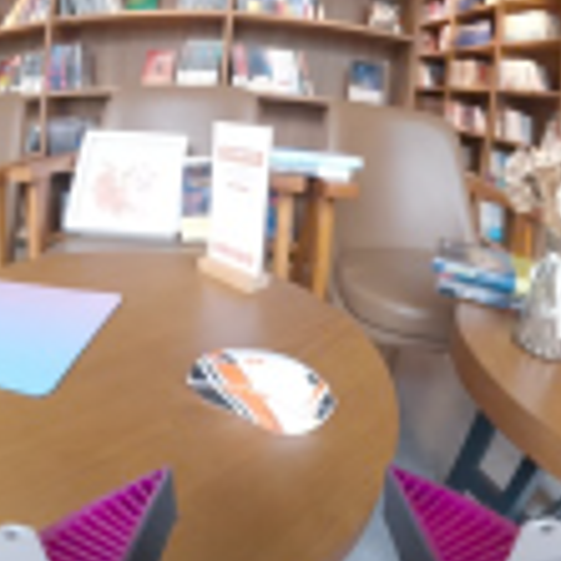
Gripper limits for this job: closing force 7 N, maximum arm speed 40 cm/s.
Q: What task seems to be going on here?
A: A gripper seems to be about to pick up or move the white, orange and black object in front of it.
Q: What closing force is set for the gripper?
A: The closing force is set to 7 N.
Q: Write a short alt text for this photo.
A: A gripper with pink ridged fingers reaches over a tabletop in a room lined with bookshelves.
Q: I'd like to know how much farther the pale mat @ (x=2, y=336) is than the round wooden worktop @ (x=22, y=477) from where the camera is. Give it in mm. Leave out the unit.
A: 154
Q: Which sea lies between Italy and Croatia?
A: The Adriatic Sea lies between Italy and Croatia.
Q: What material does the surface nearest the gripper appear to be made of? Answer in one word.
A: Wood
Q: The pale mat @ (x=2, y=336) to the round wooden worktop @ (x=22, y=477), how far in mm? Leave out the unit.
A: 208
